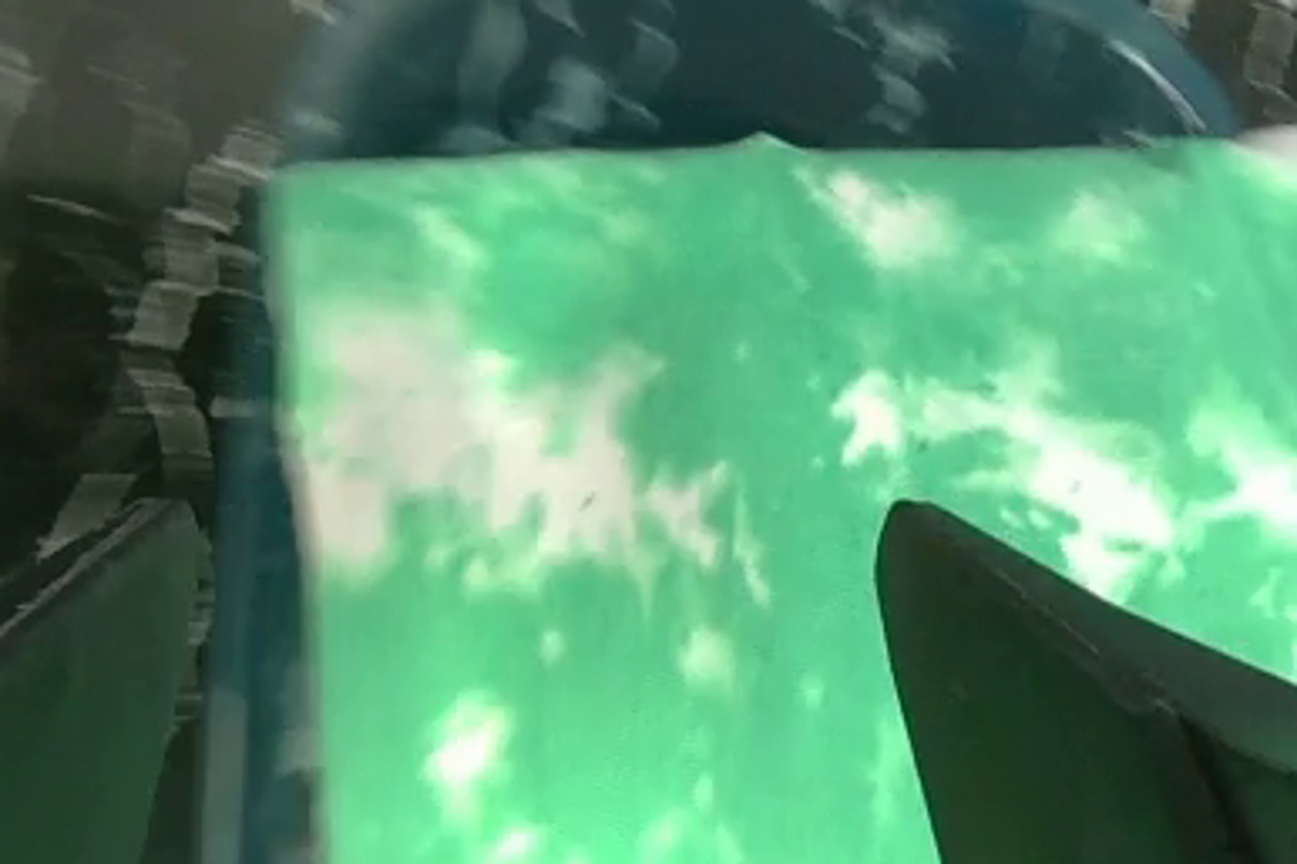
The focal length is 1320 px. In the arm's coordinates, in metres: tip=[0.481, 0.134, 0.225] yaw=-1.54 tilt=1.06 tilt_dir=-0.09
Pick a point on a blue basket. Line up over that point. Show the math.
Blue basket: at (599, 15)
Going straight down, the gripper lands at: (454, 556)
Offset right in the image ~ 0.061 m
Offset up in the image ~ 0.163 m
Image right, in the arm's axes = (cos(yaw), sin(yaw)) = (cos(-1.54), sin(-1.54)) = (0.031, -1.000)
Image up, in the arm's axes = (-sin(yaw), cos(yaw)) = (1.000, 0.031)
Move = offset right * image right + offset up * image up = 0.061 * (0.031, -1.000) + 0.163 * (1.000, 0.031) = (0.165, -0.056) m
Target = tip + move = (0.481, 0.134) + (0.165, -0.056) = (0.646, 0.078) m
Distance to move = sqrt(0.165**2 + (-0.056)**2) = 0.174 m
Lined up before the move (within 0.02 m)? 0.174 >= 0.02, so no
